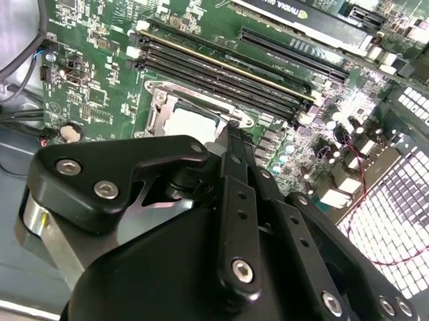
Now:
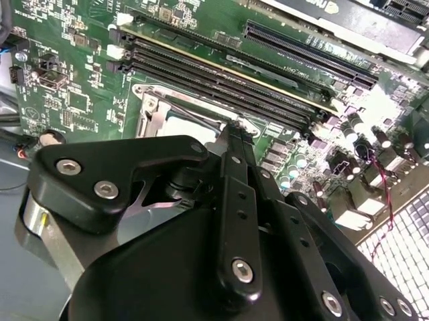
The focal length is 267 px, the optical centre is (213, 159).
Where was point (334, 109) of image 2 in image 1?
[314, 98]
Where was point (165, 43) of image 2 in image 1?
[175, 44]
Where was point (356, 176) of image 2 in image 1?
[337, 160]
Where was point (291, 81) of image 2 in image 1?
[278, 76]
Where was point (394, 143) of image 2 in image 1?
[367, 130]
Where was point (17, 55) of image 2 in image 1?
[47, 56]
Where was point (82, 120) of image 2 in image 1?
[99, 113]
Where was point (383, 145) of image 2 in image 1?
[357, 131]
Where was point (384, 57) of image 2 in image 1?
[343, 51]
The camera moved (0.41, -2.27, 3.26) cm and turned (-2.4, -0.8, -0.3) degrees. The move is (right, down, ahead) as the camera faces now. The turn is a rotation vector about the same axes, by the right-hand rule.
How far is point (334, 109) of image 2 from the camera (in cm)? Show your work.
Match in image 1: (314, 98)
Lens distortion: small
Corrected for the turn = (314, 98) rotated by (2.4, 0.8, 0.3) degrees = (320, 86)
Parallax in y = 86 - 109 = -23 px
Pixels from centre = 86 - 159 = -73 px
Depth = (focal length * move down - pixels from centre * move ahead) / parallax = (267 * (-2.27) - (-73) * 3.26) / (-23) = (-606.09 - (-237.98)) / (-23) = -368.11 / (-23) = 16.0 cm
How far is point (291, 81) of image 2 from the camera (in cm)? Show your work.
Match in image 1: (278, 76)
Lens distortion: small
Corrected for the turn = (278, 76) rotated by (2.4, 0.8, 0.3) degrees = (283, 64)
Parallax in y = 64 - 81 = -17 px
Pixels from centre = 64 - 159 = -95 px
Depth = (focal length * move down - pixels from centre * move ahead) / parallax = (267 * (-2.27) - (-95) * 3.26) / (-17) = (-606.09 - (-309.7)) / (-17) = -296.39 / (-17) = 17.4 cm
